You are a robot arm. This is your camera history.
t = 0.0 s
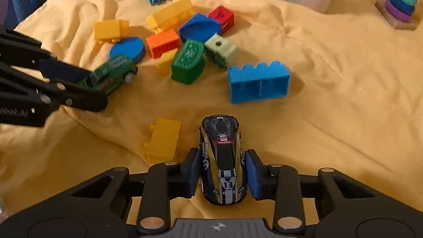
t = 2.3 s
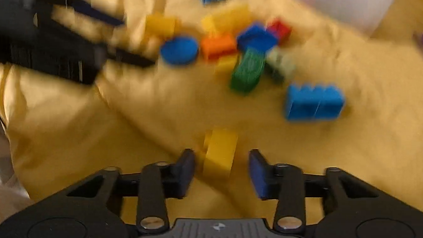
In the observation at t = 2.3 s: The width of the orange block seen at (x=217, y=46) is 3.3cm.
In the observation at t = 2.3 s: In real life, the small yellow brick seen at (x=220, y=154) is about 3.4cm long.
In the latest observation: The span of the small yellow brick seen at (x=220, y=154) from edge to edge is 2.0cm.
